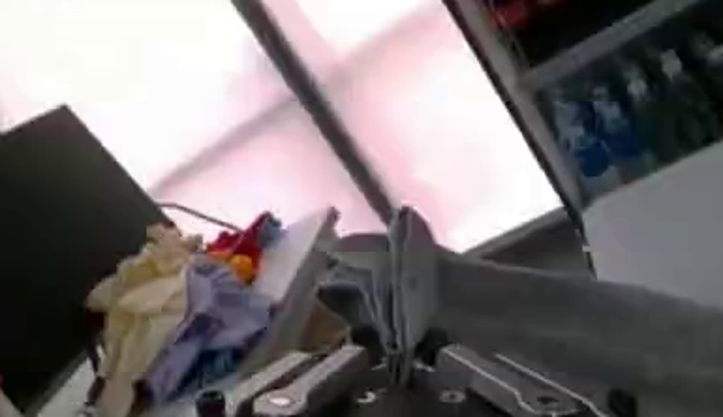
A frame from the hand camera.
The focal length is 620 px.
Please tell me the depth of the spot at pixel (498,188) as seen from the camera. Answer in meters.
2.100
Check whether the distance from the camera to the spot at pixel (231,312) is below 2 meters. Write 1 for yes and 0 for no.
1
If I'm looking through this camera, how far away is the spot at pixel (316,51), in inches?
79.3
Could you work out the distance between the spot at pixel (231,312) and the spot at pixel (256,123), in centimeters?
144.7
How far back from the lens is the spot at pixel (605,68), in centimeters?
140.1
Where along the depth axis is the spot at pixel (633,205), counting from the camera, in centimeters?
50.3
